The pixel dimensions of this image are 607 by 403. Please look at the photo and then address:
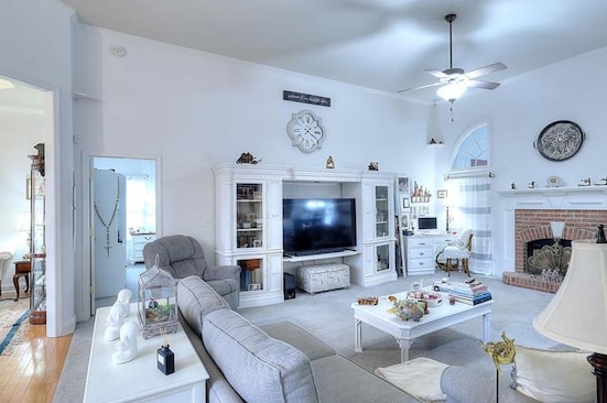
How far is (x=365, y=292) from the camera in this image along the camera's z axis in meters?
5.17

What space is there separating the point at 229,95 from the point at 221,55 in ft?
1.72

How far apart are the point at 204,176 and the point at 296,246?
5.41 ft

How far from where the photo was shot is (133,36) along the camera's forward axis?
14.4 feet

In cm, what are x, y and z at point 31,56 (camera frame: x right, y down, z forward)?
(-260, -139, 351)

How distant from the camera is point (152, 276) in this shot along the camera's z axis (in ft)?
5.75

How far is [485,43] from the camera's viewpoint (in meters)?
4.39

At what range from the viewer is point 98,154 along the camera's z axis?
4.24 metres

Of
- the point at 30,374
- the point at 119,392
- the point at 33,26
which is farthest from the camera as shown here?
the point at 33,26

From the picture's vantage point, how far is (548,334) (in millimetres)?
896

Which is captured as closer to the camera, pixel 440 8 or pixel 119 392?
pixel 119 392

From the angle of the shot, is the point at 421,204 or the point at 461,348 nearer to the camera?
the point at 461,348

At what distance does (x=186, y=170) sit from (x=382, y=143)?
3515 millimetres

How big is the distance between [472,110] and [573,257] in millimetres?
6087

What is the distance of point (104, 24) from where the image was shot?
415 cm

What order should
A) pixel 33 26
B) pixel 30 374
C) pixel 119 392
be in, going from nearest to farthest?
1. pixel 119 392
2. pixel 30 374
3. pixel 33 26

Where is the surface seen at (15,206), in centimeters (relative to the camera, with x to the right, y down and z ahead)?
(-450, 8, 570)

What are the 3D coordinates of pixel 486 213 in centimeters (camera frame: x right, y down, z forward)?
(323, 21, 594)

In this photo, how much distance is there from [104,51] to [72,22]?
0.39 meters

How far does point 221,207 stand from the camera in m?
4.67

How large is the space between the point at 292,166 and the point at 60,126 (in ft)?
8.90

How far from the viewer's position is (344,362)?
2007 mm
